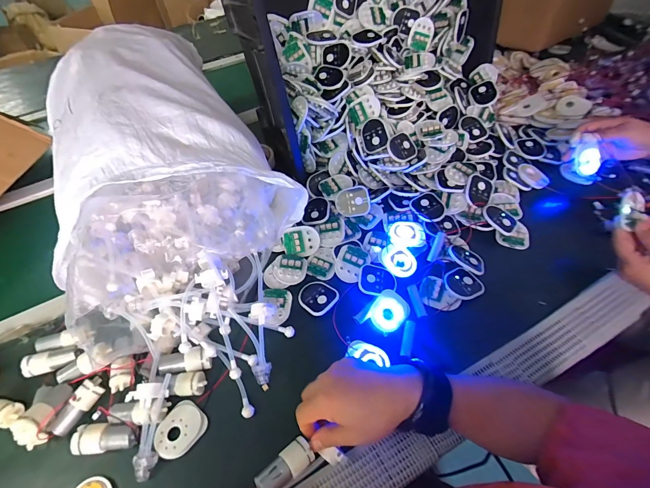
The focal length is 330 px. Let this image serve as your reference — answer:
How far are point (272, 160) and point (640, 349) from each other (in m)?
0.806

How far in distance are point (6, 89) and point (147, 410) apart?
1206mm

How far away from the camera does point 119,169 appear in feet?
1.361

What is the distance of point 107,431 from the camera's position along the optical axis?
0.372 m

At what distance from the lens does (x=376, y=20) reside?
623 mm

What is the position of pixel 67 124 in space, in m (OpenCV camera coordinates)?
(-0.384, -0.179, 0.489)

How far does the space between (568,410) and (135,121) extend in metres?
0.625

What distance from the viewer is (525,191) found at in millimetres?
604

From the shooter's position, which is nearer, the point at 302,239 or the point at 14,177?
the point at 302,239

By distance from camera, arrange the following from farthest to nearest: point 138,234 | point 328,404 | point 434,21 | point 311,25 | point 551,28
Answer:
1. point 551,28
2. point 434,21
3. point 311,25
4. point 138,234
5. point 328,404

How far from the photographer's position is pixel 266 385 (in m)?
0.413

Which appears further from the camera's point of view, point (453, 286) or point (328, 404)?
point (453, 286)

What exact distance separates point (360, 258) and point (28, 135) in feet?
2.307

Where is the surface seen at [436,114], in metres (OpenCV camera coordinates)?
(0.217, -0.252, 0.635)

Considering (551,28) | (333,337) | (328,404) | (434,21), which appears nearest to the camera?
(328,404)

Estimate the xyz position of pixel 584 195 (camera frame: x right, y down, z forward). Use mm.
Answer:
(506, -94, 639)

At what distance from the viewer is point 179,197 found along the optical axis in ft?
1.663

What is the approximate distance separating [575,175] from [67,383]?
0.866 meters

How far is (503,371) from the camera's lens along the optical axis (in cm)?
41.9

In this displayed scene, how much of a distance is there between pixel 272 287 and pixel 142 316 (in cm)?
17.6

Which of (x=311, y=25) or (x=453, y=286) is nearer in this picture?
(x=453, y=286)

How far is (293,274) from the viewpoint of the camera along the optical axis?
1.616 ft

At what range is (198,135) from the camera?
485 mm
